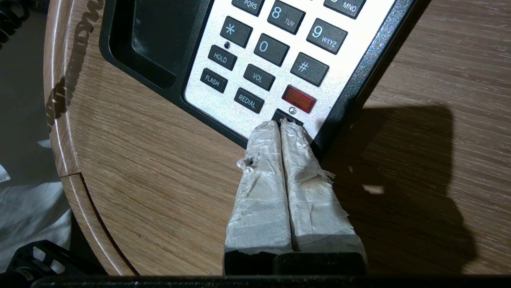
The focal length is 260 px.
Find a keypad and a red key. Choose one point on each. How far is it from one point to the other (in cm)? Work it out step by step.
Keypad: at (270, 49), depth ≈ 11.6 cm
Red key: at (293, 96), depth ≈ 11.6 cm
Difference in the image plane ≈ 2.4 cm
Depth difference = 11.6 - 11.6 = 0.0 cm
Straight-line distance = sqrt(difference in the image plane^2 + depth difference^2) = sqrt(2.4^2 + 0.0^2) = 2.4 cm
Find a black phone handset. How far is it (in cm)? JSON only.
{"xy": [14, 13], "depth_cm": 18.0}
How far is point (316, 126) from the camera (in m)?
0.115
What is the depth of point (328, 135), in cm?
11.5
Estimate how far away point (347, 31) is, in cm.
10.3
